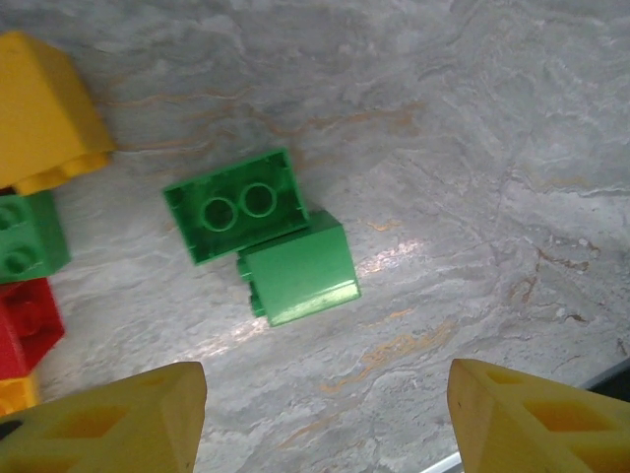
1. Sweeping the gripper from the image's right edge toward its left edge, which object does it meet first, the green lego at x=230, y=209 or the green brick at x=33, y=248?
the green lego
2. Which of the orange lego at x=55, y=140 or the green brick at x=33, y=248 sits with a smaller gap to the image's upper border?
the orange lego
